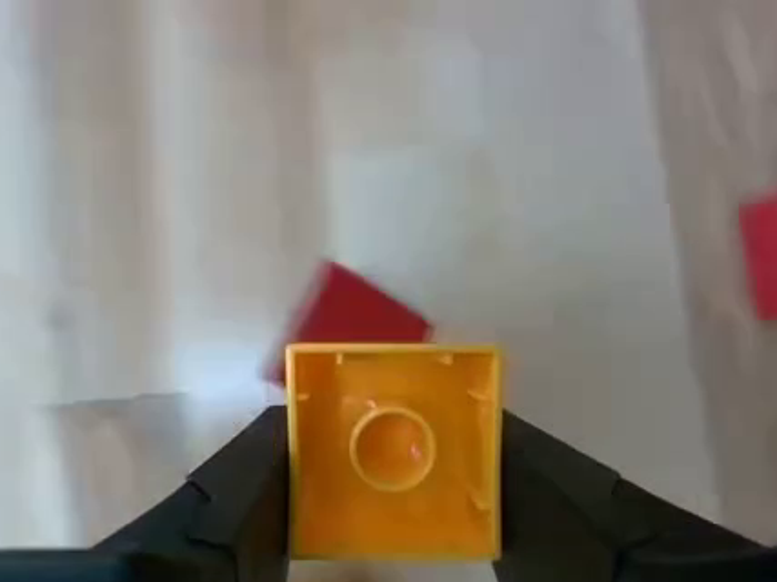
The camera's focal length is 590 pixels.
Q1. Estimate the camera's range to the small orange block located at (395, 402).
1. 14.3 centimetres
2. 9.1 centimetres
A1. 2

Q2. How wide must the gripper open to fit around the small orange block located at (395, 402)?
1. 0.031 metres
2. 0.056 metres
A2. 1

